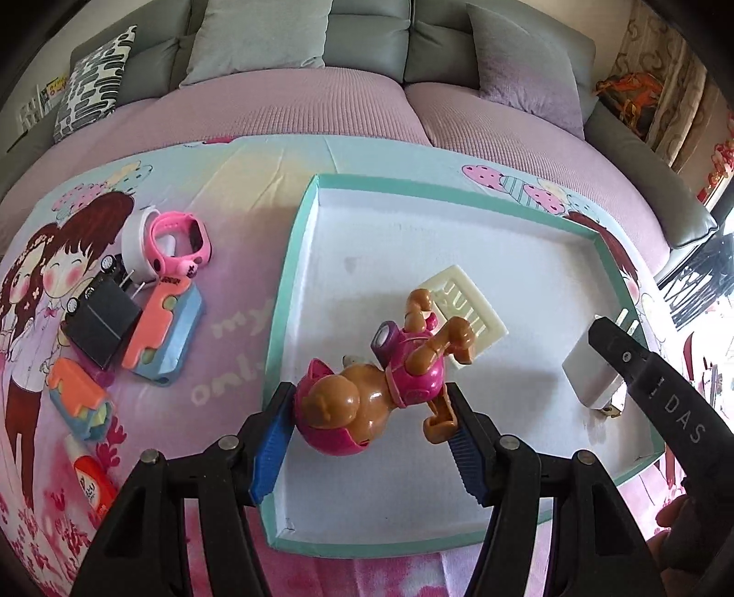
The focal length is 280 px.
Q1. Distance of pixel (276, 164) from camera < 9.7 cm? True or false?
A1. False.

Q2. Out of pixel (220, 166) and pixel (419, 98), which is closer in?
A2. pixel (220, 166)

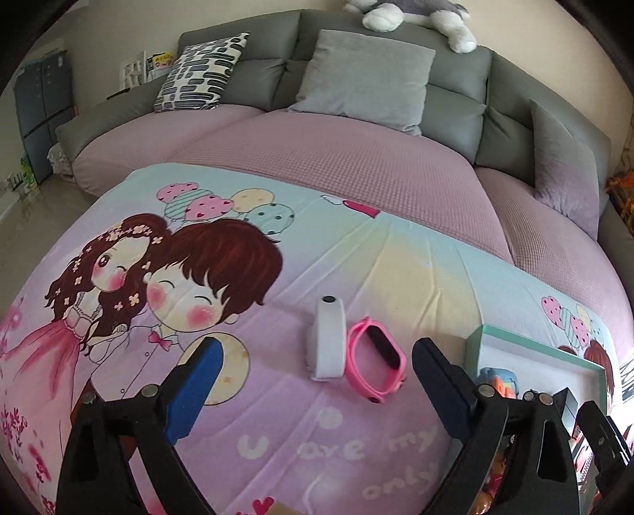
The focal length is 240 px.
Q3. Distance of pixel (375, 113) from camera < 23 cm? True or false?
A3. False.

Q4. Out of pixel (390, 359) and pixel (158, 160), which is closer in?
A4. pixel (390, 359)

